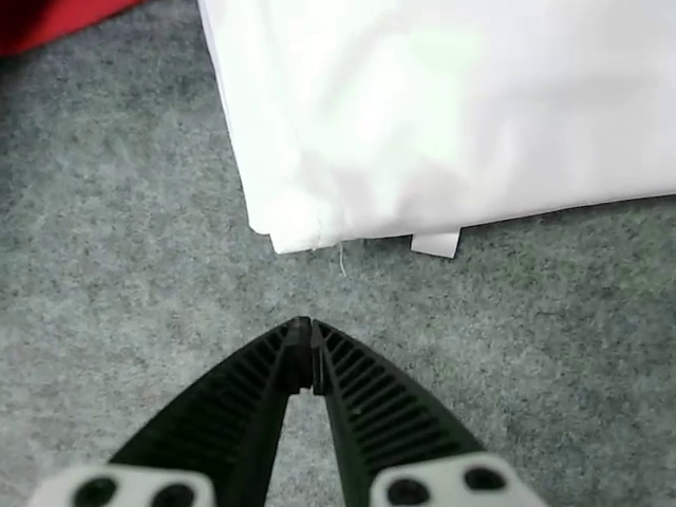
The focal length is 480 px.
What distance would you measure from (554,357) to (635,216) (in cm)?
5.2

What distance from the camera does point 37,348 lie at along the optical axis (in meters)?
0.176

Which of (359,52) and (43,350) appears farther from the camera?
(43,350)

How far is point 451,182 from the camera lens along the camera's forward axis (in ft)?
0.473

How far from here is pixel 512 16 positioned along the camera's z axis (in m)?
0.137

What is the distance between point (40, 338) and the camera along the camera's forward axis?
0.574 ft

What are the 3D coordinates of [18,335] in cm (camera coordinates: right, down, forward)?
(-11.2, 3.1, 17.5)

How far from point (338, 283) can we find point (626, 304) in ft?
0.308

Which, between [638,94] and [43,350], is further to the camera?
[43,350]

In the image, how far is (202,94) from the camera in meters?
0.153

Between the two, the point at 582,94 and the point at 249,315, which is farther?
the point at 249,315

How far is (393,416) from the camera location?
0.093 meters

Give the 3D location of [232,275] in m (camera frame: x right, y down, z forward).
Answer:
(-0.032, 0.009, 0.164)

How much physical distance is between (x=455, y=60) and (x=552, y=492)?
0.152 meters

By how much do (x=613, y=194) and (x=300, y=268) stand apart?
99mm

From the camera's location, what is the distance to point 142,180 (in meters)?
0.160

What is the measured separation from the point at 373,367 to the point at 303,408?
0.073 m

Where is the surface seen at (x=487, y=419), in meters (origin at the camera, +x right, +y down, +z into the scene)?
(0.056, 0.059, 0.168)

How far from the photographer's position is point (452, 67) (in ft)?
0.460

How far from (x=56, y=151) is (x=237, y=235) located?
0.066 meters

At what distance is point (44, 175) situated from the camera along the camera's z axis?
0.163 meters
